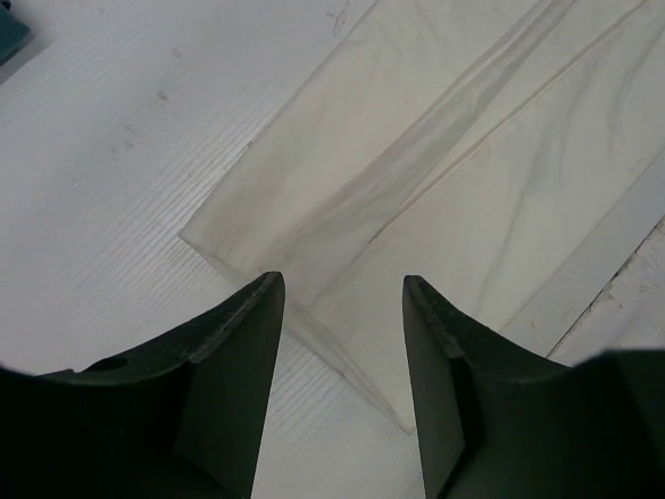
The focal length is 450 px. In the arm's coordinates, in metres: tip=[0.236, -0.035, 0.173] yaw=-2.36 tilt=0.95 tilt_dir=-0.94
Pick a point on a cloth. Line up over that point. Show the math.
Cloth: at (501, 98)
Spot straight below the gripper: (306, 268)
Offset right in the image ≈ 0.144 m
Offset up in the image ≈ 0.126 m
Image right, in the arm's axes = (cos(yaw), sin(yaw)) = (cos(-2.36), sin(-2.36)) = (-0.710, -0.704)
Image up, in the arm's axes = (-sin(yaw), cos(yaw)) = (0.704, -0.710)
Move = offset right × image right + offset up × image up = 0.144 × (-0.710, -0.704) + 0.126 × (0.704, -0.710) = (-0.014, -0.191) m
Target = tip + move = (0.236, -0.035) + (-0.014, -0.191) = (0.222, -0.226) m
Distance to move = √((-0.014)² + (-0.191)²) = 0.192 m
Already lined up (within 0.02 m)? 0.192 ≥ 0.02, so no
